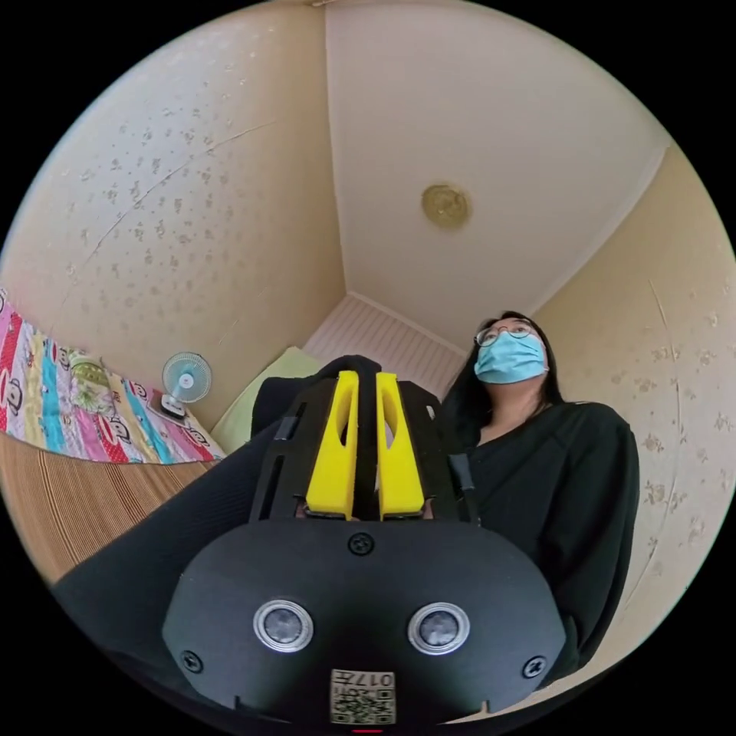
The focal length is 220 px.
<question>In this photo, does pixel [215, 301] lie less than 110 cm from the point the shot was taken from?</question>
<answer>Nope.</answer>
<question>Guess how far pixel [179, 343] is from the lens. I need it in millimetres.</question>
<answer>1288 mm.</answer>
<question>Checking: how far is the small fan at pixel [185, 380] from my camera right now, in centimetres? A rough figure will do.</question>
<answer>125 cm.</answer>
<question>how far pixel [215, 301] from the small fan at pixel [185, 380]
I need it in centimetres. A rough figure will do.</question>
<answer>67 cm.</answer>
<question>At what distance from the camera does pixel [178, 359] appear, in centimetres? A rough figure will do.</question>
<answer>116 cm.</answer>
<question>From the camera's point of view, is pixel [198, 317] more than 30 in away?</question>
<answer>Yep.</answer>
